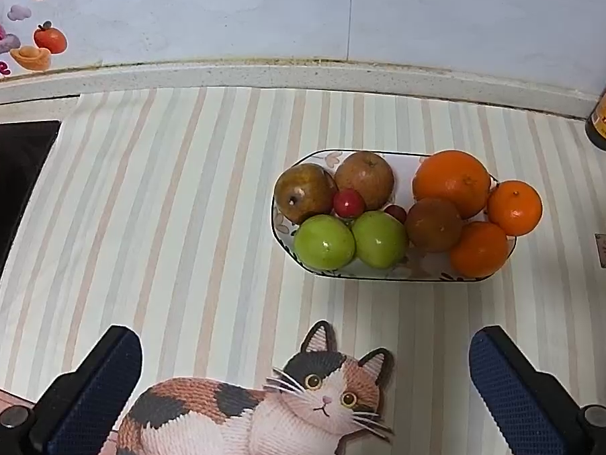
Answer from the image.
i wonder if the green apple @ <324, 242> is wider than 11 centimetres no
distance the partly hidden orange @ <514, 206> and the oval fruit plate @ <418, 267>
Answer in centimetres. 12.0 centimetres
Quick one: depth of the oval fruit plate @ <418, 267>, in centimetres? 41.5 centimetres
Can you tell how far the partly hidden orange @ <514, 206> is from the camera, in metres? 0.380 metres
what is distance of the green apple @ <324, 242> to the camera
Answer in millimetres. 380 millimetres
